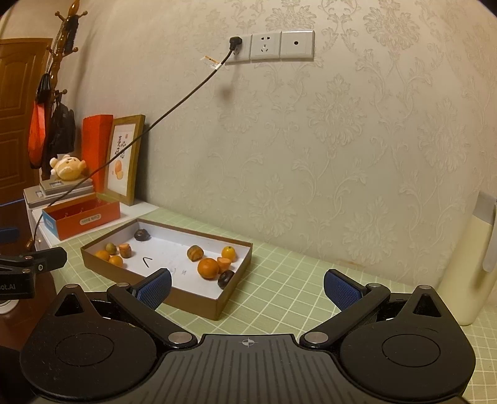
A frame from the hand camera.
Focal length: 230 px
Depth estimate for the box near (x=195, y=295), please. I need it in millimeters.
331 millimeters
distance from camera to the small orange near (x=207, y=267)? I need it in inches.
17.0 inches
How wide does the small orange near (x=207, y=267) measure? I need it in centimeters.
4.3 centimeters
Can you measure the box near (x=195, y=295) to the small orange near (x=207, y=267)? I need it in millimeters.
104 millimeters
